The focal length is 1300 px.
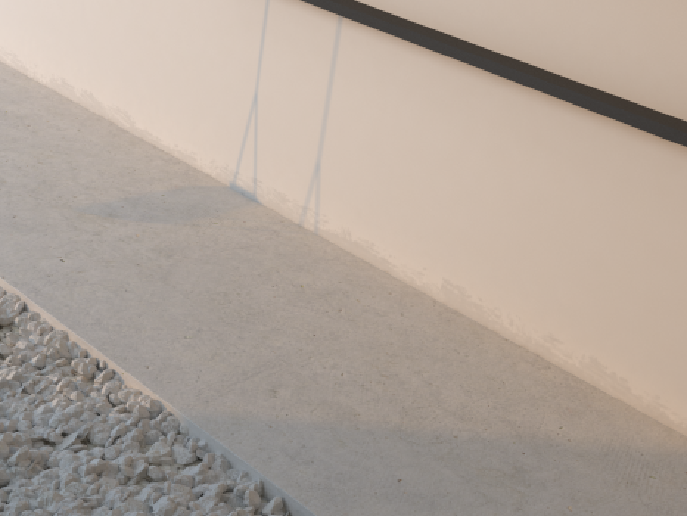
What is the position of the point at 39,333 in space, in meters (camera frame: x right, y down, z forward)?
(-0.82, 0.20, 3.45)

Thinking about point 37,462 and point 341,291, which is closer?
point 37,462

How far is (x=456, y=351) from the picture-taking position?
3.67 metres

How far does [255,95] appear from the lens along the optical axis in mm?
4366

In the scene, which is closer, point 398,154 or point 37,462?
point 37,462

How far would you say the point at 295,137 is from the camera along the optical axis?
168 inches

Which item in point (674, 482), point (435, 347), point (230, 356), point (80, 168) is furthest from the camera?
point (80, 168)

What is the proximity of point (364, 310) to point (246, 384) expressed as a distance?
2.00 feet

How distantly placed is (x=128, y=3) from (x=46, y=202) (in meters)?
0.96

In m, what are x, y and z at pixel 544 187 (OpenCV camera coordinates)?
(0.55, -0.19, 3.60)

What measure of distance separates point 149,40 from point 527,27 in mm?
1705

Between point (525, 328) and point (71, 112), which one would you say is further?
point (71, 112)

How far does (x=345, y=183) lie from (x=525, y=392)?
0.99 metres

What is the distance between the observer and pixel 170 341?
3472 mm

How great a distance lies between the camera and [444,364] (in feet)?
11.8

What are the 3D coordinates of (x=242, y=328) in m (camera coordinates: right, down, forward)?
(-0.28, 0.19, 3.60)

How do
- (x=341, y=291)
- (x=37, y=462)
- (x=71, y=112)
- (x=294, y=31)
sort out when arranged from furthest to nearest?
(x=71, y=112) → (x=294, y=31) → (x=341, y=291) → (x=37, y=462)

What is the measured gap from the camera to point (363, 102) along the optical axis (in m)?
4.02

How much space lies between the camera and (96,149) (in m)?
4.70

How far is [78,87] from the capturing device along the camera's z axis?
5104 millimetres

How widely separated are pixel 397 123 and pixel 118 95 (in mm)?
1432

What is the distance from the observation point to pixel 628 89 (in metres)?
3.33

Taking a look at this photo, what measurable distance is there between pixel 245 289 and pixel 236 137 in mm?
828
